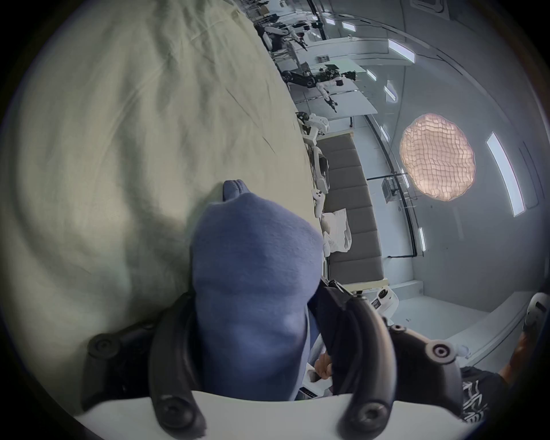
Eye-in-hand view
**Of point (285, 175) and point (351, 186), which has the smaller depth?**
point (285, 175)

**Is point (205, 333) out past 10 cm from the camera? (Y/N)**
N

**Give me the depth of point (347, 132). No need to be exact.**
about 112 cm

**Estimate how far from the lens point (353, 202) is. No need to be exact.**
about 99 cm

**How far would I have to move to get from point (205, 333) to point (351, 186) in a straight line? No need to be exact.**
about 114 cm

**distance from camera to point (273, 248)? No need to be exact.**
about 7 cm

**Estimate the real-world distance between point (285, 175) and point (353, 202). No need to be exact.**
about 85 cm

